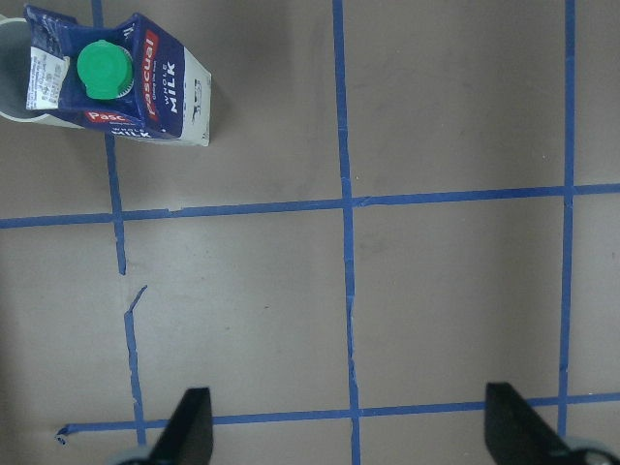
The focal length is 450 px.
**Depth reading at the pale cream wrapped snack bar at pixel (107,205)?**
I can't tell, because I don't see any pale cream wrapped snack bar.

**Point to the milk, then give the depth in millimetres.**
(120,87), 277 millimeters

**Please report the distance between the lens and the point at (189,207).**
480 millimeters

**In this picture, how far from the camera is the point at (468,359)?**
505 millimeters

